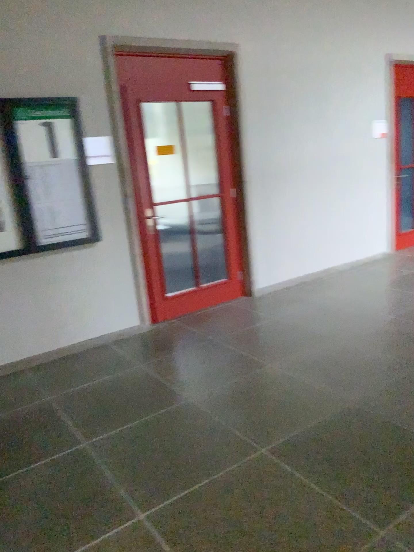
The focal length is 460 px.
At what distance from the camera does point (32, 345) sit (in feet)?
12.0

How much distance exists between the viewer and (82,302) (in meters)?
3.86

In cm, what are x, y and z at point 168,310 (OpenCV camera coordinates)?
(-37, 39, 445)

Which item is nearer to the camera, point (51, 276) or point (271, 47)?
point (51, 276)

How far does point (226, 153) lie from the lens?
4527 mm

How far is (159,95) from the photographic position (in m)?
4.10

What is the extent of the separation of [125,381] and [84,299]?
0.99 metres

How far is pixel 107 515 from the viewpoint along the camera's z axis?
6.42ft

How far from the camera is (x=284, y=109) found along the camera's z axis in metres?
4.85

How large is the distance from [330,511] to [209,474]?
57 cm

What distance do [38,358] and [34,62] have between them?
225 cm

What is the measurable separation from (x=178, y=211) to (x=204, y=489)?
2924 millimetres

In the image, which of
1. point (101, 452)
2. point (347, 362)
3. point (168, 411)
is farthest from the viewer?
point (347, 362)

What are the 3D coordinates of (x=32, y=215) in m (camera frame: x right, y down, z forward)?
(-1.33, -0.42, 3.51)

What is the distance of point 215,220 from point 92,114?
166 cm

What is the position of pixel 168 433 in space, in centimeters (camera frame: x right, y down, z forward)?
(-21, 89, 251)

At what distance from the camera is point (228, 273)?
4.80 m

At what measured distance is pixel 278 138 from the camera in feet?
16.0

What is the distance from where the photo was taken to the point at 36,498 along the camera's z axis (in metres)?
2.11

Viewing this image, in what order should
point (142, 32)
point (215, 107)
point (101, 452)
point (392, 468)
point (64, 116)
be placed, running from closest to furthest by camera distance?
point (392, 468) < point (101, 452) < point (64, 116) < point (142, 32) < point (215, 107)

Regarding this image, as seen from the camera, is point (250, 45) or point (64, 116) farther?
point (250, 45)

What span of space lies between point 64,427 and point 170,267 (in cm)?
216

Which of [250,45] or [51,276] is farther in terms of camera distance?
[250,45]
